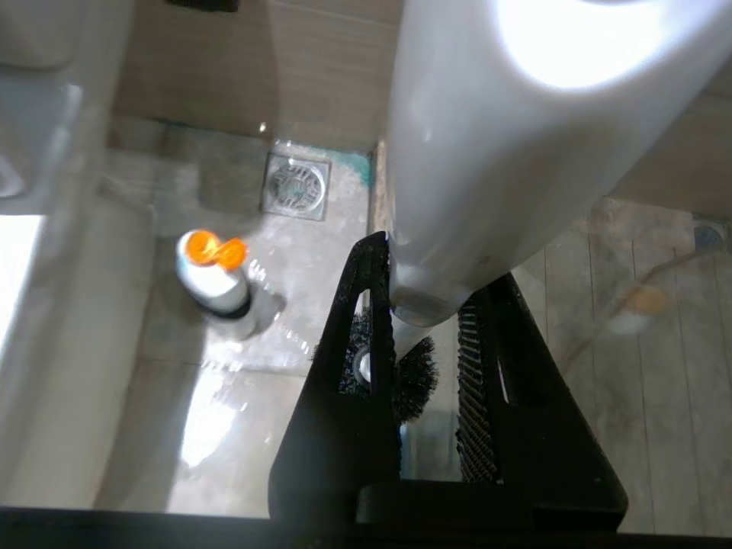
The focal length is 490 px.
true distance the point at (x=608, y=229) to the orange cap located at (x=203, y=247): 0.684 meters
true distance the point at (x=680, y=191) to the point at (x=112, y=176): 0.916 meters
true distance the point at (x=549, y=304) to the point at (x=266, y=277): 0.439 meters
true distance the point at (x=348, y=121) to the point at (x=331, y=215): 0.146 meters
